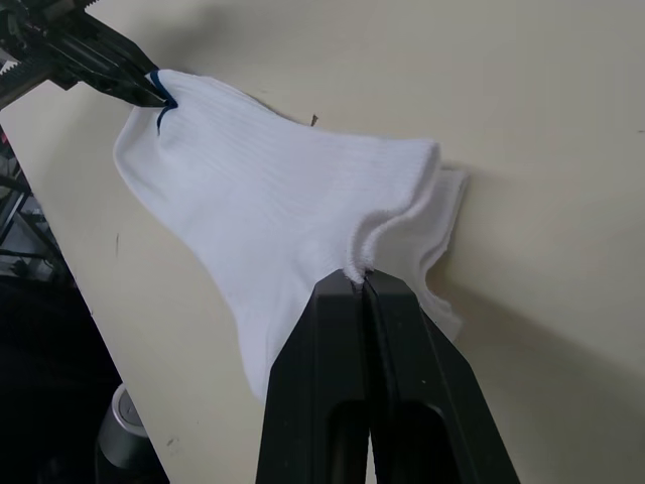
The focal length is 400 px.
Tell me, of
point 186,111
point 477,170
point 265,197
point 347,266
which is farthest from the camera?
point 186,111

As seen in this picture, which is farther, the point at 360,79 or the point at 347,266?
the point at 360,79

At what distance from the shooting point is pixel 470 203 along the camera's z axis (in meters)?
0.132

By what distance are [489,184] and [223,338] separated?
129 millimetres

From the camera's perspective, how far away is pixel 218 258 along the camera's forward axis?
0.605ft

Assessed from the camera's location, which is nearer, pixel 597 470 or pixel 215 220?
pixel 597 470

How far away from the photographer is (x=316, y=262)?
11.8 centimetres

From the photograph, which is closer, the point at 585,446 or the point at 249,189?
the point at 585,446

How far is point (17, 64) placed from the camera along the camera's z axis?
23.5 cm

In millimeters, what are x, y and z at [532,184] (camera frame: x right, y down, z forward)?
(67, -17, 124)

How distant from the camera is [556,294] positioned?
0.366 ft

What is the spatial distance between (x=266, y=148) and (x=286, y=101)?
0.035 m

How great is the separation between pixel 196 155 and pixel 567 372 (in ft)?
0.628

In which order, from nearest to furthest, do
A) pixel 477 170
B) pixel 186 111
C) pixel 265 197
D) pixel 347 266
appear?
pixel 347 266, pixel 477 170, pixel 265 197, pixel 186 111

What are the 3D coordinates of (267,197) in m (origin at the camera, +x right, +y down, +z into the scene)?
(-0.025, -0.019, 0.176)

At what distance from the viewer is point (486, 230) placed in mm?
127

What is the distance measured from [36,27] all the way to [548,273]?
28.1 centimetres

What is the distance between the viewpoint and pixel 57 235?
1.022 feet

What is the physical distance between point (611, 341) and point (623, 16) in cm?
10.3

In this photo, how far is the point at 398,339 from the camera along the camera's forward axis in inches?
2.61

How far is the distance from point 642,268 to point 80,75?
0.286 m

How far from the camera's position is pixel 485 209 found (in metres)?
0.129

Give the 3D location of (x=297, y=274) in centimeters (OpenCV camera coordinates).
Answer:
(-0.9, 1.3, 13.8)
